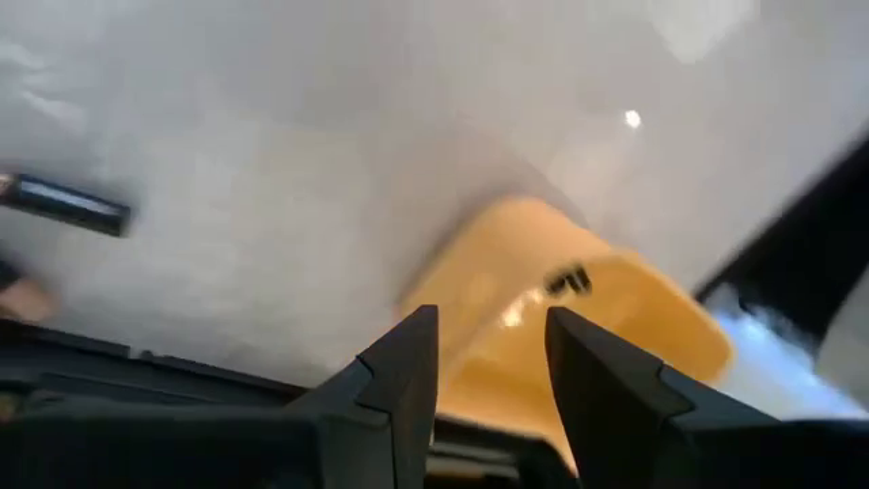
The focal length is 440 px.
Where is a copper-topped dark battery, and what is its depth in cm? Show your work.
Location: (34, 196)
Opposite edges: (57, 220), (67, 187)
Span in pixels = √((67 - 57)² + (220 - 187)²) = 34 px
Real span ≈ 1.0 cm
Distance from the camera = focal length × real span / span in pixels = 440 × 1.0 / 34 = 12.9 cm
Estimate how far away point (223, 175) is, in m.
0.15
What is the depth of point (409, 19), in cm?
14.4
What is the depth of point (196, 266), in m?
0.17
